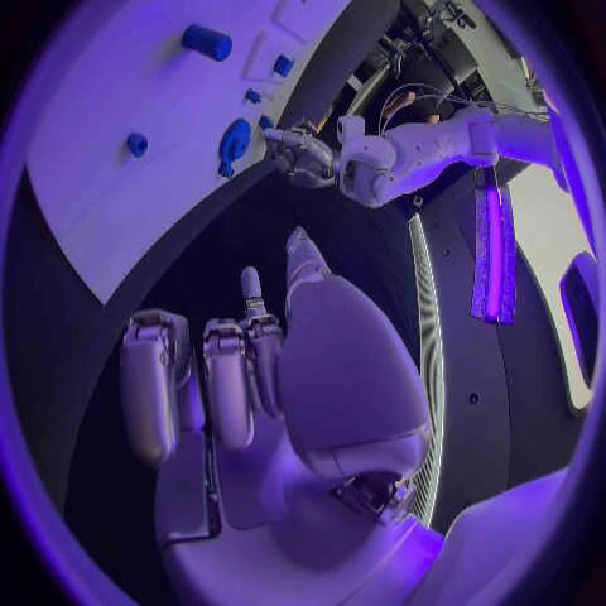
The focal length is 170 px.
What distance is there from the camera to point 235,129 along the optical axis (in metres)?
0.179

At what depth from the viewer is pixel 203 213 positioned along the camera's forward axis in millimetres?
291

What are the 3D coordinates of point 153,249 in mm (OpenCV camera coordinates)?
(-214, -63, 193)

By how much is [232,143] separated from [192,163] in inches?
2.60

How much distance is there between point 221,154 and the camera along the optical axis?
0.643 ft

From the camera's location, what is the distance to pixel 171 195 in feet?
0.522

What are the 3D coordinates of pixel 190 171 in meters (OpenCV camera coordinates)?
(-0.137, -0.133, 0.165)

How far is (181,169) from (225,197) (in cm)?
19.8

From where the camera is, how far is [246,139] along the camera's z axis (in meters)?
0.208

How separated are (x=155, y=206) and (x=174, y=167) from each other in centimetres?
4.2

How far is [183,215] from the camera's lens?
0.229m

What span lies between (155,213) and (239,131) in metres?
0.143

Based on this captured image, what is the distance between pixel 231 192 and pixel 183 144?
0.233m

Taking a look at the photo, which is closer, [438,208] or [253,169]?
[253,169]

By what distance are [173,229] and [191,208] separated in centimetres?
4.0

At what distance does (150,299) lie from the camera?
0.238 m

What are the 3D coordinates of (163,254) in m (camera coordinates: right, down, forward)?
(-0.225, -0.064, 0.228)

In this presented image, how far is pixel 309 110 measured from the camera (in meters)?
0.377

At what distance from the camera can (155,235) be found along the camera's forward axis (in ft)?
0.565
